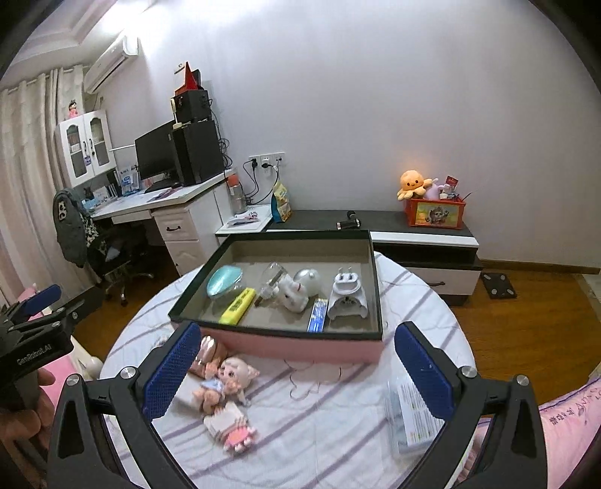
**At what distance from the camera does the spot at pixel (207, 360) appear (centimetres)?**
The spot at pixel (207, 360) sits about 24.9cm away.

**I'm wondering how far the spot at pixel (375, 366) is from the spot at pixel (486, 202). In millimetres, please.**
Straight line: 1523mm.

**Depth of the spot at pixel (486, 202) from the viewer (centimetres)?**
110.5cm from the camera.

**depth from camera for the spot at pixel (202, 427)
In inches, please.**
The spot at pixel (202, 427) sits about 7.7in away.

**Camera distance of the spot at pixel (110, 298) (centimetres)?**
The spot at pixel (110, 298) sits about 161.2cm away.

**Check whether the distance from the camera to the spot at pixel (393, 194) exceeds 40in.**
Yes

